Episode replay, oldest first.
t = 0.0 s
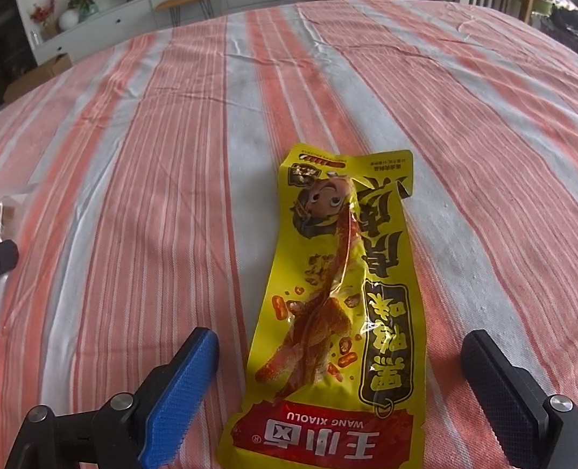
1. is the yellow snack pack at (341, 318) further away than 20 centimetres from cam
no
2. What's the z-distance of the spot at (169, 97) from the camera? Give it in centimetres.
~25.8 centimetres
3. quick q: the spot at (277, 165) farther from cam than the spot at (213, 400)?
yes
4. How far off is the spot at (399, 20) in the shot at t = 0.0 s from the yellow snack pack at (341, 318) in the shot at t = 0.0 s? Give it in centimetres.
~40.6 centimetres
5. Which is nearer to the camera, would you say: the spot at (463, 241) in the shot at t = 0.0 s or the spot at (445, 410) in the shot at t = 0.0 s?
the spot at (445, 410) in the shot at t = 0.0 s
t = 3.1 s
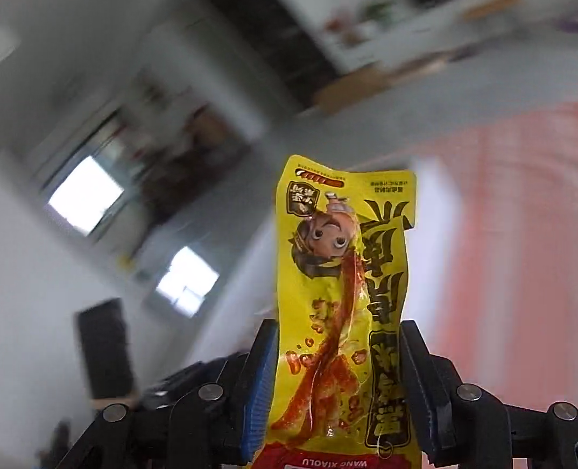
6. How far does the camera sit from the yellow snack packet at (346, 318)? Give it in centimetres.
~11.4 centimetres
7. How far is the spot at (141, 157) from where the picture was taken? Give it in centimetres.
~412.8 centimetres
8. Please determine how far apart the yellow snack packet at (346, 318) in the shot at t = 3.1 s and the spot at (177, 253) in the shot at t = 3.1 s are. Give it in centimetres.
~337.8 centimetres
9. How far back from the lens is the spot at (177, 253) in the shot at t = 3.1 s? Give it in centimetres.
~327.5 centimetres
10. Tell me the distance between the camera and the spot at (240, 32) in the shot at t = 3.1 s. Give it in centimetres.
~301.1 centimetres
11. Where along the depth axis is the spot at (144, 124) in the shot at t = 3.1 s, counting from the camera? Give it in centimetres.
~415.4 centimetres
